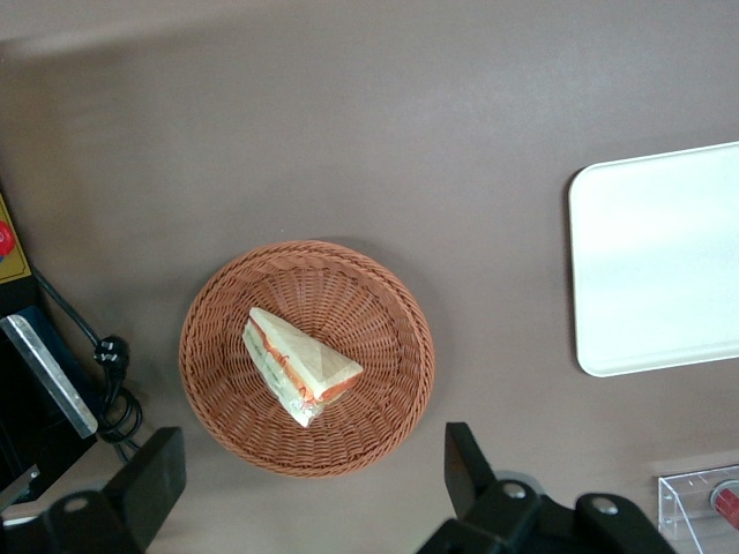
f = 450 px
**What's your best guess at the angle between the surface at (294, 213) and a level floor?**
Roughly 0 deg.

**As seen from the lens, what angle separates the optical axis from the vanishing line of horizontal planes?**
Roughly 77 deg.

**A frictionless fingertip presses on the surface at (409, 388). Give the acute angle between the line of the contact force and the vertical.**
Roughly 61 deg.

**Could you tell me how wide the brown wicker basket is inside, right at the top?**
Roughly 0.273m.

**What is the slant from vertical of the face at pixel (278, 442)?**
Roughly 34 deg.

